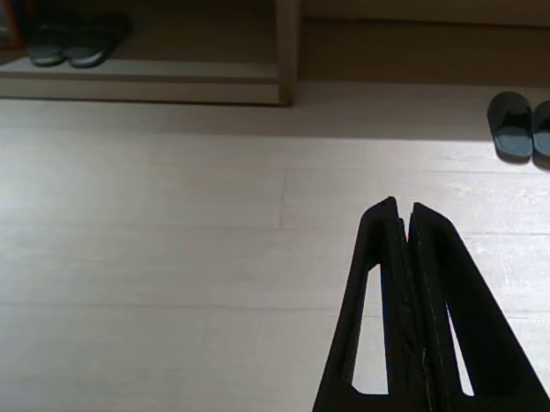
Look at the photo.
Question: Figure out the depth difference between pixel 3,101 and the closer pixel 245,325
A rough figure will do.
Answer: About 57 centimetres further away.

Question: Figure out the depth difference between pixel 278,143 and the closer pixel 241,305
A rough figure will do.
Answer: About 36 centimetres further away.

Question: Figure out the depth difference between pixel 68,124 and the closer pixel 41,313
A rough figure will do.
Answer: About 44 centimetres further away.

